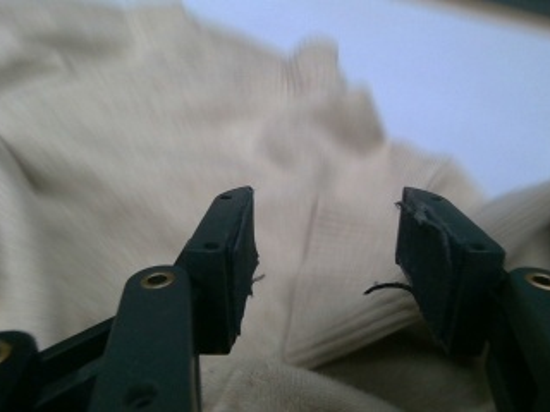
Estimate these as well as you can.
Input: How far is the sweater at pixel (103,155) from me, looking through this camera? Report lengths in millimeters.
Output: The depth is 205 millimeters.
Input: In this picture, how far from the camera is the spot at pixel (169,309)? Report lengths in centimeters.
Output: About 6.1 centimeters.
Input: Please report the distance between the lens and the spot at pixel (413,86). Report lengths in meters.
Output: Its depth is about 0.277 meters.
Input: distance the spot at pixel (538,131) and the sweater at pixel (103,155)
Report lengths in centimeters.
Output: Estimated: 28.1 centimeters.
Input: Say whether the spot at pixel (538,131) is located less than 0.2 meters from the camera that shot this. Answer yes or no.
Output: No
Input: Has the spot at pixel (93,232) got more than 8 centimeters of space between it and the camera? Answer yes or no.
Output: Yes
